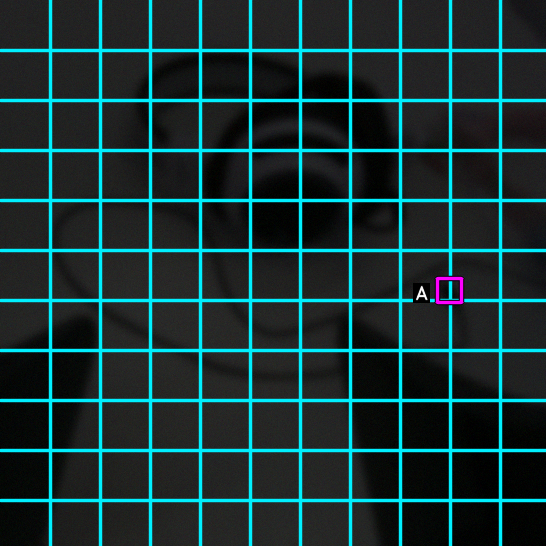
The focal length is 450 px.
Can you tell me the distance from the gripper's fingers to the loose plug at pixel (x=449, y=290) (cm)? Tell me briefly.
Around 26 cm to the loose plug at pixel (x=449, y=290).

